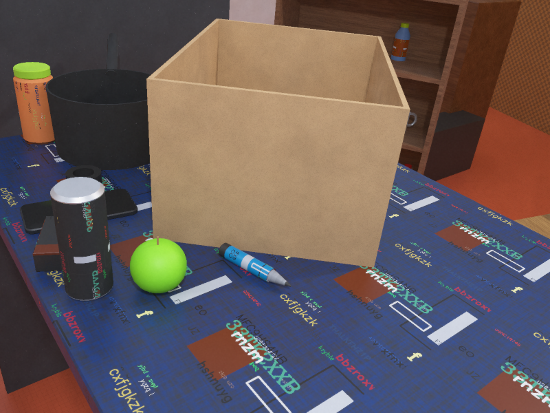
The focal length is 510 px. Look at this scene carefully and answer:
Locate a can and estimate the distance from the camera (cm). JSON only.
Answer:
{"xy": [82, 237], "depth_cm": 52.6}

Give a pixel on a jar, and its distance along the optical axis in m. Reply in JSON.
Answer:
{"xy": [34, 101], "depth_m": 0.866}

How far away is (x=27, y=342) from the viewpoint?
1389 mm

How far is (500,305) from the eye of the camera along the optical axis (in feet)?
2.06

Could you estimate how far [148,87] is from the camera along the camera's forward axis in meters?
0.58

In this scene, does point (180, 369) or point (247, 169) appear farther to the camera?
point (247, 169)

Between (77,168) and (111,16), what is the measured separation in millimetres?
501

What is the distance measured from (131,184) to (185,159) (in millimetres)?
225

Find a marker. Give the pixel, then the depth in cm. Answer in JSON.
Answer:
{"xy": [251, 264], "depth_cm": 63.1}

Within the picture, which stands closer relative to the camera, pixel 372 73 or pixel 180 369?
pixel 180 369

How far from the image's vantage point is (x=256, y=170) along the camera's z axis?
0.62 m

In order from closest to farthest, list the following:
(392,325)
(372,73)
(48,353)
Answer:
1. (392,325)
2. (372,73)
3. (48,353)

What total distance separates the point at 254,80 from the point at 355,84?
0.19 meters

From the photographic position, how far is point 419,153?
211.7cm

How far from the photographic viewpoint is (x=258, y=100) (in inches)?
22.72

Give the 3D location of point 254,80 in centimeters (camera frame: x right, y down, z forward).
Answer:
(-3.9, -24.1, 96.6)

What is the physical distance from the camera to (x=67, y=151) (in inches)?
33.34

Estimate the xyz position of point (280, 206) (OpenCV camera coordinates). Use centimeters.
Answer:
(0.7, 0.0, 64.4)

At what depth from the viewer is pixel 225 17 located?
4.318ft

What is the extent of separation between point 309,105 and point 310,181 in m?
0.10

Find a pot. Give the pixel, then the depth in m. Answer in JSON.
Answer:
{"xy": [101, 124], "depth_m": 0.806}
